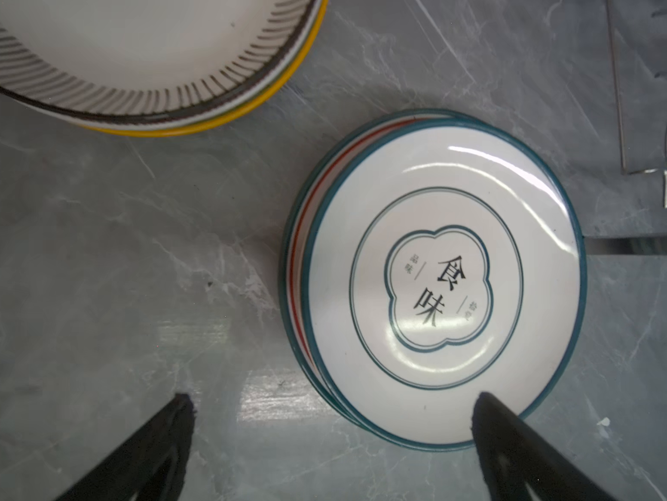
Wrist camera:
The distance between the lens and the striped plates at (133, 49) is 6.2 inches.
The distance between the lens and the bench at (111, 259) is 7.0 inches.
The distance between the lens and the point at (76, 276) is 6.9 inches.
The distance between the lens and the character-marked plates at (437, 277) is 7.3 inches.
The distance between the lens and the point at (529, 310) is 7.6 inches.
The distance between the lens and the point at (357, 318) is 6.9 inches.
